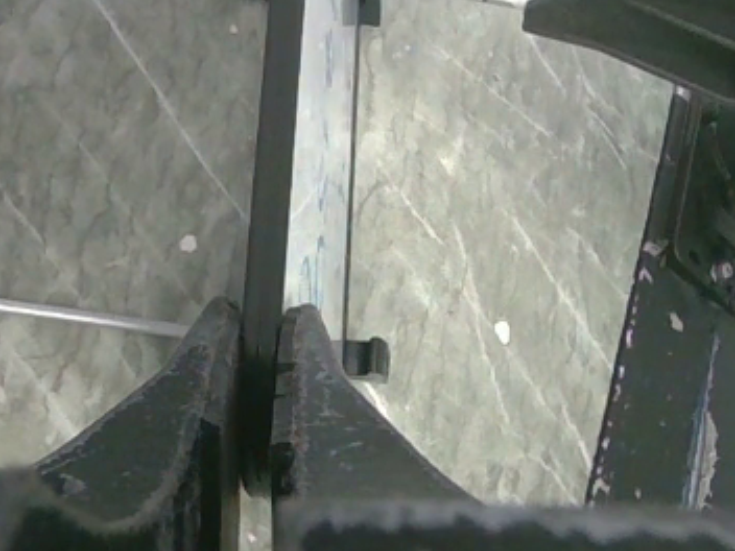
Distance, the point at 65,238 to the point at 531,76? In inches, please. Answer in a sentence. The direct distance between the point at 65,238 and the point at 531,76 works out to 10.8 inches.
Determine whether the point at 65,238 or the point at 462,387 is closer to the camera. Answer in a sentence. Of the point at 462,387 and the point at 65,238, the one nearer the lens is the point at 65,238.
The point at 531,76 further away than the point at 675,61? Yes
